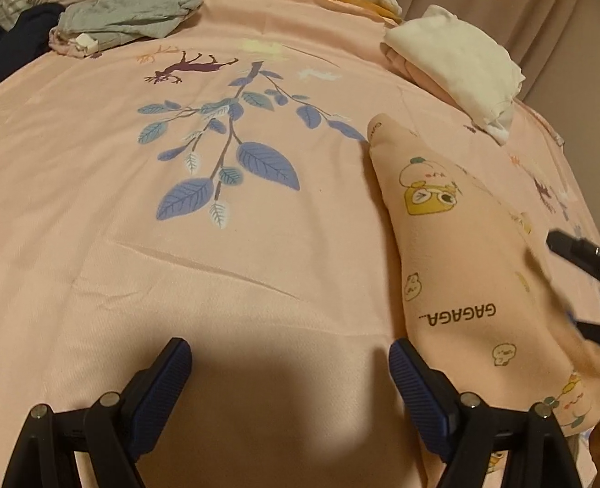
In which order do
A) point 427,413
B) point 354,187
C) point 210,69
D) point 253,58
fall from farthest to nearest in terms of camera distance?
point 253,58, point 210,69, point 354,187, point 427,413

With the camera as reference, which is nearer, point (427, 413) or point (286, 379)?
point (427, 413)

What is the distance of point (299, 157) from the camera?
0.20 m

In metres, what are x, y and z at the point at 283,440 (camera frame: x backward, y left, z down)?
(-0.089, 0.006, 0.074)

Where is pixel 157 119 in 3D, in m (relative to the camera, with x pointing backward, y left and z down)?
(-0.191, 0.113, -0.103)

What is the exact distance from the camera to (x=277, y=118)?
226 millimetres

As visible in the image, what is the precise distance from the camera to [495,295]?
4.14 inches

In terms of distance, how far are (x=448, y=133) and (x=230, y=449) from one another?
40.6cm

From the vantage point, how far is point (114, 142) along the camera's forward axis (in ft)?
0.54

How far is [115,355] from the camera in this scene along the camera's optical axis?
0.09 meters

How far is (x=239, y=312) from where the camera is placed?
11.6 cm

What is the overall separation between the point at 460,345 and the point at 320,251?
0.280 ft

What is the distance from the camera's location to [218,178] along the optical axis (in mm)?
163

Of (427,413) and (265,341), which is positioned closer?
(427,413)

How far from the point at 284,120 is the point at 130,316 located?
7.59 inches

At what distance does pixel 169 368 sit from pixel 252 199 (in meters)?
0.10

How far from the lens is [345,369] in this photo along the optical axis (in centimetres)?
11.3

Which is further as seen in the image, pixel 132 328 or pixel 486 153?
pixel 486 153

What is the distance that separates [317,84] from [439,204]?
0.24 metres

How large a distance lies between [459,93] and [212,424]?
0.56 m

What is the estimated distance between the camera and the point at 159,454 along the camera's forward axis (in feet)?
0.24

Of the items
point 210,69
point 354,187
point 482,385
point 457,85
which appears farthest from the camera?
point 457,85

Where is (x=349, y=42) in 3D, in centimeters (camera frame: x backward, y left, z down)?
(-42.8, -9.5, -38.4)
